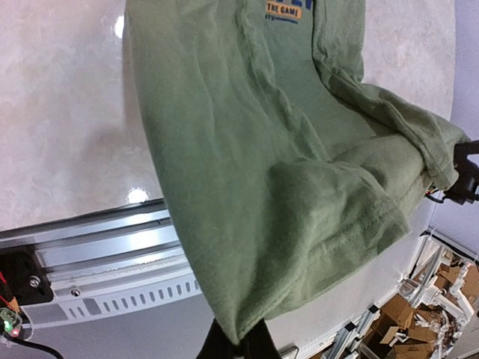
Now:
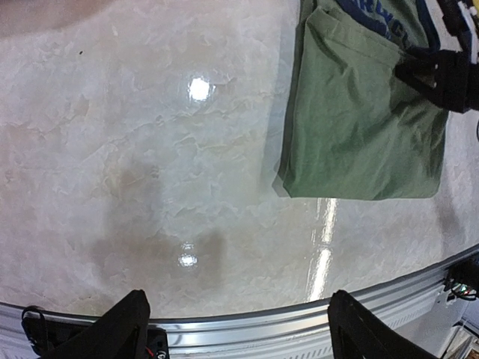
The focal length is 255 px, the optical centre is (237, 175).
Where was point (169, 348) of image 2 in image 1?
[46, 271]
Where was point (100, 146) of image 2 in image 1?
out of view
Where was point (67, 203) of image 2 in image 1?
out of view
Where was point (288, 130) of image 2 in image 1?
out of view
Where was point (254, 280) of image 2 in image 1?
[117, 154]
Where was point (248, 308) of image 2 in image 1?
[121, 199]
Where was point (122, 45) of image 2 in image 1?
out of view
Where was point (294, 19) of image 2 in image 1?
out of view
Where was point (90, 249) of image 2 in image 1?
out of view
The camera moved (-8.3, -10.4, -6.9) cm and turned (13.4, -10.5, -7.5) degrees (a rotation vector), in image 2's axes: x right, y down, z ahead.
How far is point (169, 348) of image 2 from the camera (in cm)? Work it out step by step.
In image 1: (46, 271)
Lens distortion: too large to triangulate
Depth by eye: about 27.0 cm
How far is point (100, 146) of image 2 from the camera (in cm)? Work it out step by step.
In image 1: out of view, so can't triangulate
Depth by eye: about 21.6 cm
